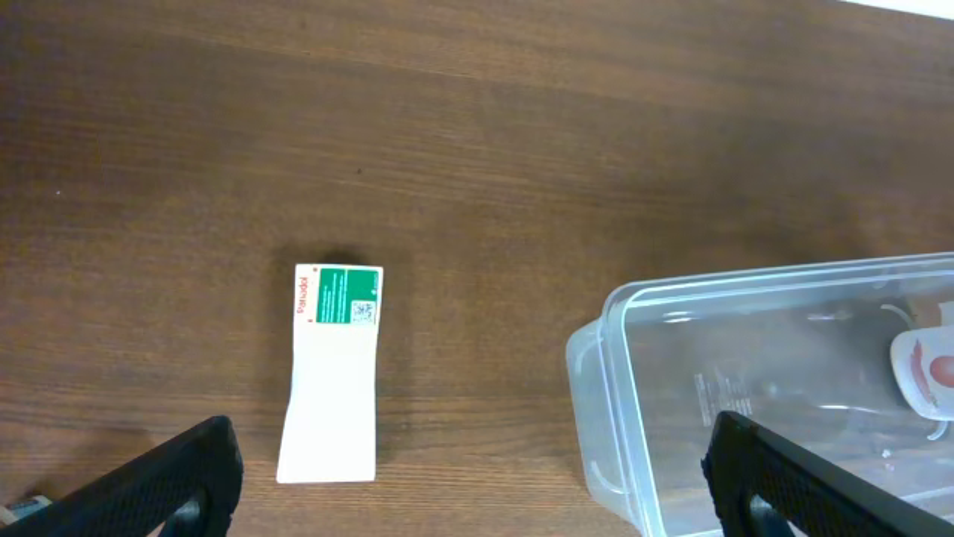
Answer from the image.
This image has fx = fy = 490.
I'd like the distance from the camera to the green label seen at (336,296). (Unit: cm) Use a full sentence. Seen from the camera, the green label seen at (336,296) lies at a depth of 28.1 centimeters.
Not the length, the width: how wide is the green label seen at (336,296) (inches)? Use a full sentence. The span of the green label seen at (336,296) from edge to edge is 1.3 inches.
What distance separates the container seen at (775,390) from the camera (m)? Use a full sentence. The container seen at (775,390) appears at a camera distance of 0.343 meters.
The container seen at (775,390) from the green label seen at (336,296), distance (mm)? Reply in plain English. Straight-line distance, the container seen at (775,390) to the green label seen at (336,296): 310 millimeters.
